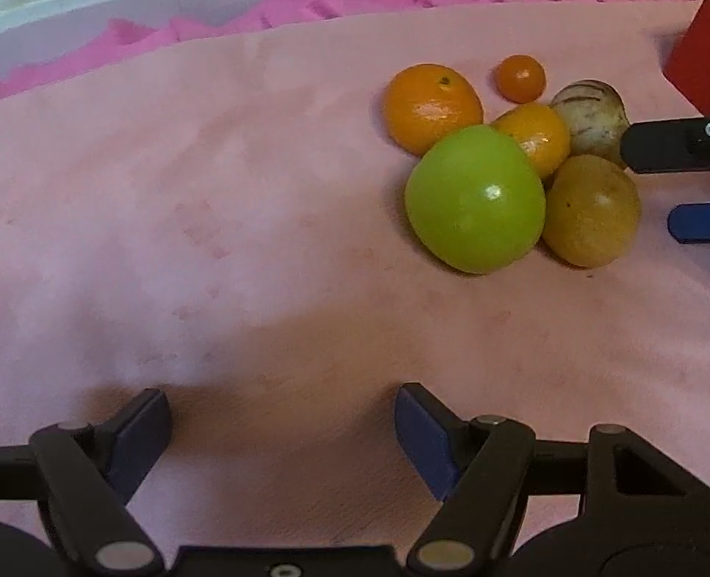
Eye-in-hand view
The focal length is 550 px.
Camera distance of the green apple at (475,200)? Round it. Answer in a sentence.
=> Its depth is about 17 cm.
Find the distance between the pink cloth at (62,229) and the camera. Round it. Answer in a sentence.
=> It's 17 cm away.
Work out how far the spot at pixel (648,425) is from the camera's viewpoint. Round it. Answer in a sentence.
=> The camera is 18 cm from the spot at pixel (648,425).
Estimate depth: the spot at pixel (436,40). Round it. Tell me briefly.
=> Estimated at 25 cm.
